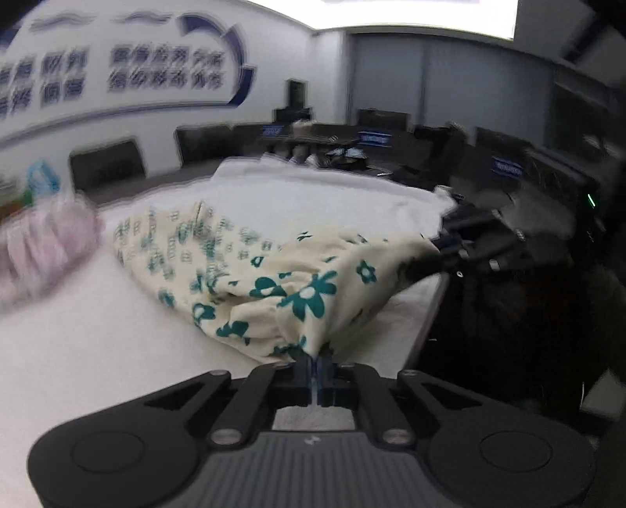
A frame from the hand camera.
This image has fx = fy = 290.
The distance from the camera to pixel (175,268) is 0.3 m.
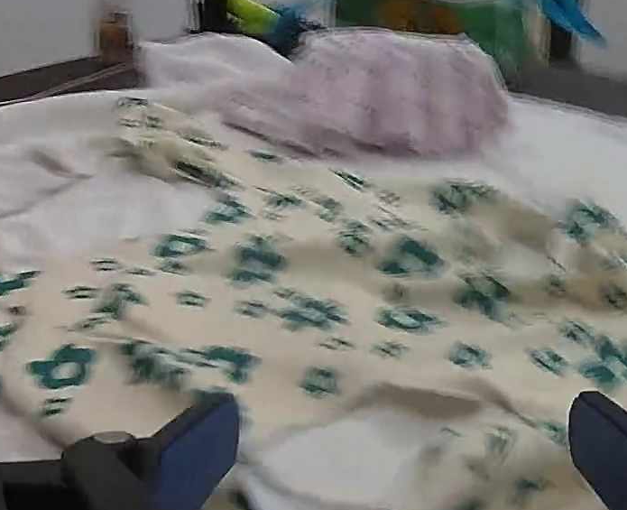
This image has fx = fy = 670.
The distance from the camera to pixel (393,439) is 0.2 m.
